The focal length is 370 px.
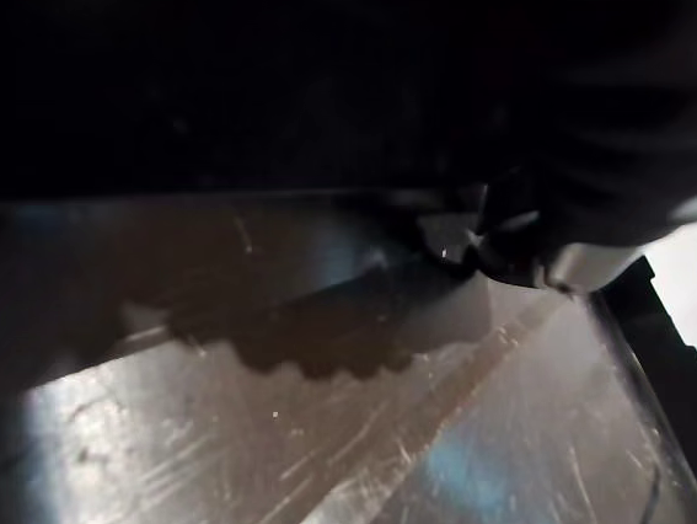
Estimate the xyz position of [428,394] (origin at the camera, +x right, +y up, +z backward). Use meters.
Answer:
(0.016, -0.026, -0.073)

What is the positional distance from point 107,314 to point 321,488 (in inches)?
1.47

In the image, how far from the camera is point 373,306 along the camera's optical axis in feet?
0.237

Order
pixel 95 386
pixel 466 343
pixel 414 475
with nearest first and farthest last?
pixel 95 386 → pixel 414 475 → pixel 466 343

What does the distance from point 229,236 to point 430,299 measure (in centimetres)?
4.7

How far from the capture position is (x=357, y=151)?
7.6 cm

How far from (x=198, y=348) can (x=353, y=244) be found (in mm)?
37

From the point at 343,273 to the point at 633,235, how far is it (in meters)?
0.049

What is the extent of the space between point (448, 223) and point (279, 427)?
6.4cm

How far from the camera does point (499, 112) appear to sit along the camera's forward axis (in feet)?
0.223

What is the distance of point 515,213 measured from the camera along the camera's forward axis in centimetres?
8.0

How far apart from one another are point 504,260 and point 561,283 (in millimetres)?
13

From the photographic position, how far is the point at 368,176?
0.081 metres

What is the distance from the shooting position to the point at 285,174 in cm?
7.0

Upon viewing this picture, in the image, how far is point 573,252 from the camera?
7.1 cm

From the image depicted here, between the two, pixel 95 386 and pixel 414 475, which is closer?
pixel 95 386

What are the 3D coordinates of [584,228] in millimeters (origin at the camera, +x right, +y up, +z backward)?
(41, 6, -66)

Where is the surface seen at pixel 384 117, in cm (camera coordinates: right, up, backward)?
(0.7, 2.8, -7.4)

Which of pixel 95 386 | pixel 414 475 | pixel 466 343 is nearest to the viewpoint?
pixel 95 386

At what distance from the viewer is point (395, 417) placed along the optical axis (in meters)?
0.066

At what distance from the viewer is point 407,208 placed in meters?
0.089

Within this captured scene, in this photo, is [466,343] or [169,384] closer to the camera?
[169,384]

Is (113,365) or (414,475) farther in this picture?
(414,475)
